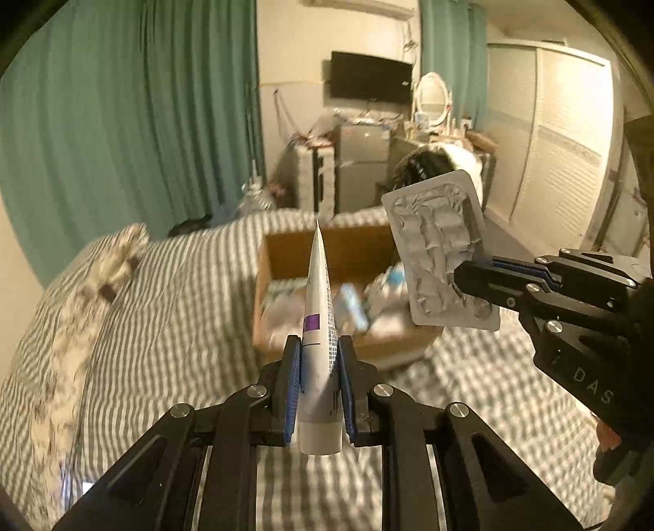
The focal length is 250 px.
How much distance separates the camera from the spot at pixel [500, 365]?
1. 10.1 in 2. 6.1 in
1
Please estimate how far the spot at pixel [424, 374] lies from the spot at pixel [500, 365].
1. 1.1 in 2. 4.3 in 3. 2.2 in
2
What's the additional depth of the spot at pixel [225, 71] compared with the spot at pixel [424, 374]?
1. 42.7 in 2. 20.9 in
1
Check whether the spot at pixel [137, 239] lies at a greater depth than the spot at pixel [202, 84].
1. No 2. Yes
1
